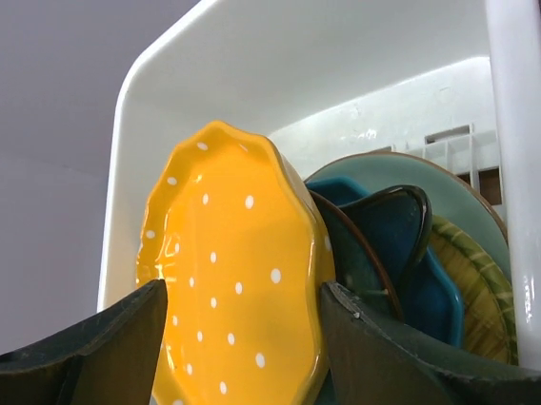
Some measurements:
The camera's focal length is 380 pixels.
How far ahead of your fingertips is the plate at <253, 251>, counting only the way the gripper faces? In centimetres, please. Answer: 2.6 cm
